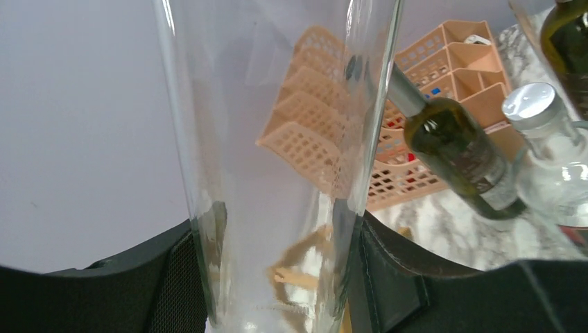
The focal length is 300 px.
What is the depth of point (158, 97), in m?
0.579
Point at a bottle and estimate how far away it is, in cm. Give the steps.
Position in the image: (450, 143)
Endpoints: (428, 167), (475, 121)
Size in pixels = √((475 − 428)² + (167 − 121)²) = 66 px
True size ≈ 6.9 cm
Depth = focal length × true size ÷ size in pixels = 300 × 6.9 ÷ 66 = 31.4 cm
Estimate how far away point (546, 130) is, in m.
0.215
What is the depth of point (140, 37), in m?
0.577
